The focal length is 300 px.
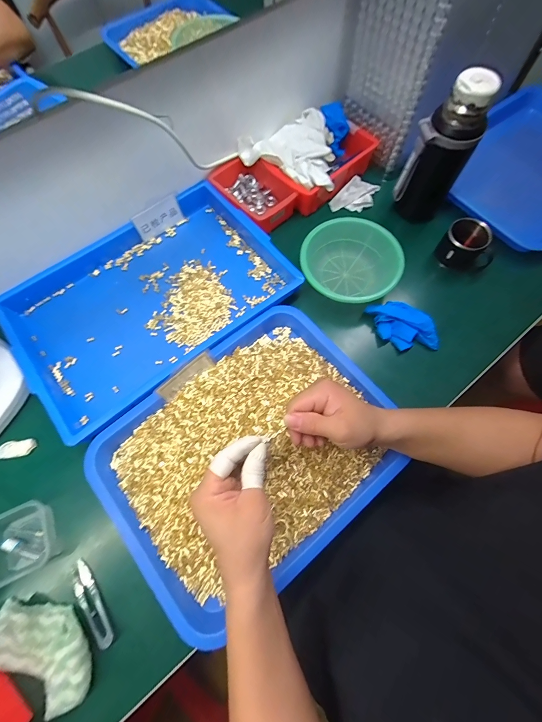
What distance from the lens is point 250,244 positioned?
1.841ft

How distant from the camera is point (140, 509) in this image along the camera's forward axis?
0.402m

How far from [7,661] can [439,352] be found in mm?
695

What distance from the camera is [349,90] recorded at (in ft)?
1.862

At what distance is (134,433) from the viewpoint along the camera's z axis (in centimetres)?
44.2

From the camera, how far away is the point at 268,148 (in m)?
0.555

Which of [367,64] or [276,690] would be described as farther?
[367,64]

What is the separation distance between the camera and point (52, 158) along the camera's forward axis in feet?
1.416

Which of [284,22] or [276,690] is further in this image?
[284,22]

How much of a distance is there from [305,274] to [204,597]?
474 mm

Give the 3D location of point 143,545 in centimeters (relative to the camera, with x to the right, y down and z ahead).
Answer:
(-16.1, 23.2, 38.1)

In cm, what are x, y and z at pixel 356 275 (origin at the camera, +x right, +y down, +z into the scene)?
(15.3, -15.2, 53.9)

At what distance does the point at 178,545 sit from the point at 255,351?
0.942 feet

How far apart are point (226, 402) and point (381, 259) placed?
1.160 feet

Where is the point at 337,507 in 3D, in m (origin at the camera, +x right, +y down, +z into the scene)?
(0.087, 0.192, 0.395)

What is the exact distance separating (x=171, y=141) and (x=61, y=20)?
4.775 feet

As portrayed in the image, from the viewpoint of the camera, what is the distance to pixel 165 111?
70.6 centimetres

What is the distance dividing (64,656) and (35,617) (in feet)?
0.211

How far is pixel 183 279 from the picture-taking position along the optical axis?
1.752 ft

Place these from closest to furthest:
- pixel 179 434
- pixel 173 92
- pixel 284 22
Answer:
pixel 179 434, pixel 284 22, pixel 173 92

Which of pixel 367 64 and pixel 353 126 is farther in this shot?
pixel 353 126

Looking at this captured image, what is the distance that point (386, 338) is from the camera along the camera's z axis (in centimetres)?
48.9

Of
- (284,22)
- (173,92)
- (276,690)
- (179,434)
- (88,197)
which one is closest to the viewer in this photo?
(276,690)
